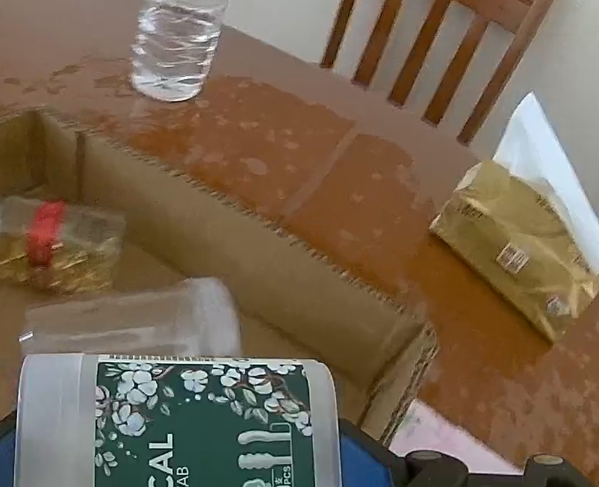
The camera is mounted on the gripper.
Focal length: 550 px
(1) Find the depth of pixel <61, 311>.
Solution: 8.5 inches
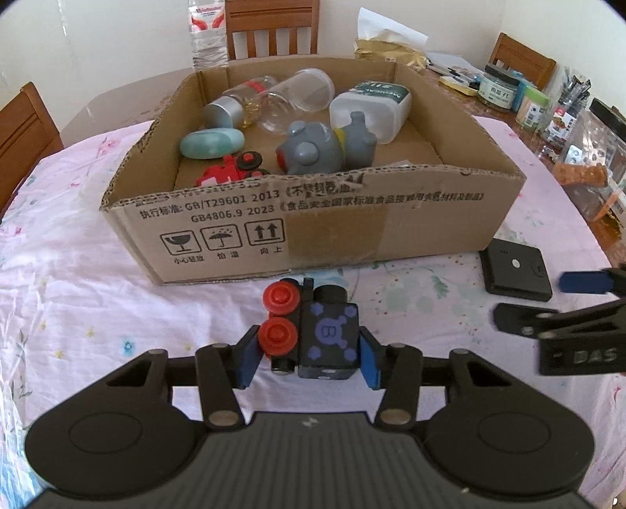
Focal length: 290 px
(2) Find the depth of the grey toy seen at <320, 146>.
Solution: 7.4 inches
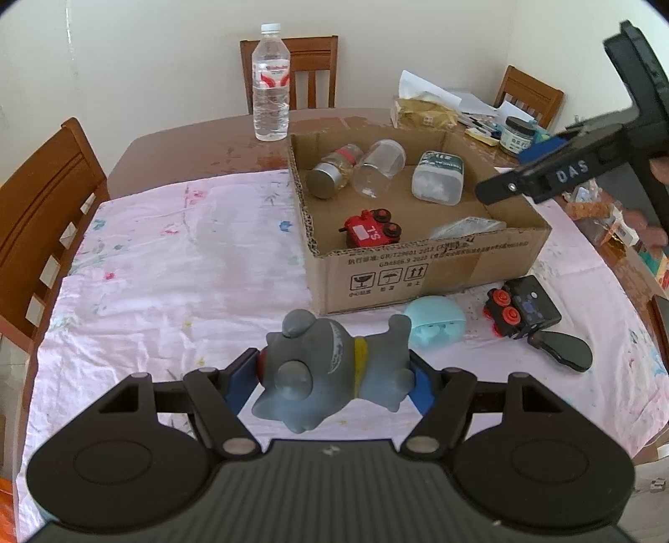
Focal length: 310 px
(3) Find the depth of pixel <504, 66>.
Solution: 45.8 inches
